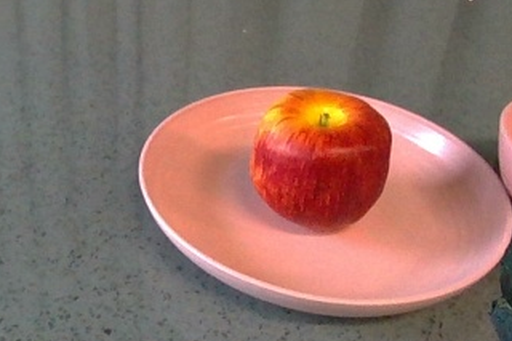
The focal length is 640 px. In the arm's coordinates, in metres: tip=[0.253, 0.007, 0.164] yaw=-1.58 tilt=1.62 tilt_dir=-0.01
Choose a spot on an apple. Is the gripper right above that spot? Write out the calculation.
Apple: at (322, 141)
Spot straight below the gripper: below the picture
Error right in the picture ≈ 0.070 m
Error up in the picture ≈ 0.185 m
Picture right, in the arm's axes = (cos(yaw), sin(yaw)) = (cos(-1.58), sin(-1.58)) = (-0.009, -1.000)
Picture up, in the arm's axes = (-sin(yaw), cos(yaw)) = (1.000, -0.009)
Move = error right × picture right + error up × picture up = 0.070 × (-0.009, -1.000) + 0.185 × (1.000, -0.009) = (0.184, -0.072) m
New position = tip + move = (0.253, 0.007) + (0.184, -0.072) = (0.437, -0.065) m
Length of the move = √(0.184² + (-0.072)²) = 0.198 m
Lined up (within 0.02 m)? 0.198 ≥ 0.02, so no
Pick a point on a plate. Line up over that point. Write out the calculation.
Plate: at (437, 229)
Spot straight below the gripper: below the picture
Error right in the picture ≈ 0.140 m
Error up in the picture ≈ 0.188 m
Picture right, in the arm's axes = (cos(yaw), sin(yaw)) = (cos(-1.58), sin(-1.58)) = (-0.009, -1.000)
Picture up, in the arm's axes = (-sin(yaw), cos(yaw)) = (1.000, -0.009)
Move = error right × picture right + error up × picture up = 0.140 × (-0.009, -1.000) + 0.188 × (1.000, -0.009) = (0.187, -0.142) m
New position = tip + move = (0.253, 0.007) + (0.187, -0.142) = (0.440, -0.135) m
Length of the move = √(0.187² + (-0.142)²) = 0.235 m
Lined up before moving (within 0.02 m)? 0.235 ≥ 0.02, so no
